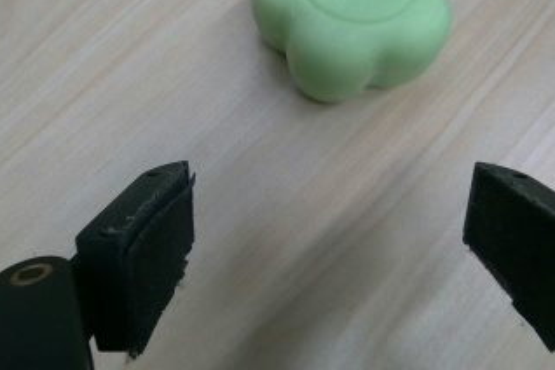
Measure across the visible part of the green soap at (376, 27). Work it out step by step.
Actual span ≈ 6.0 cm
Opposite edges: (259, 27), (449, 27)
Span in the image = 449 − 259 = 190 px
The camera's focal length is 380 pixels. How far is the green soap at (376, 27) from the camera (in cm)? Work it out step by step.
Distance = focal length × actual span / span in the image = 380 × 6.0 / 190 = 12.0 cm
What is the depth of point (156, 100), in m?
0.141
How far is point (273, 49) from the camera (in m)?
0.146
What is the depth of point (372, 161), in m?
0.136
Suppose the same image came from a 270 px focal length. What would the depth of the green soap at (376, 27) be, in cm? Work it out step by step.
Distance = focal length × actual span / span in the image = 270 × 6.0 / 190 = 8.5 cm
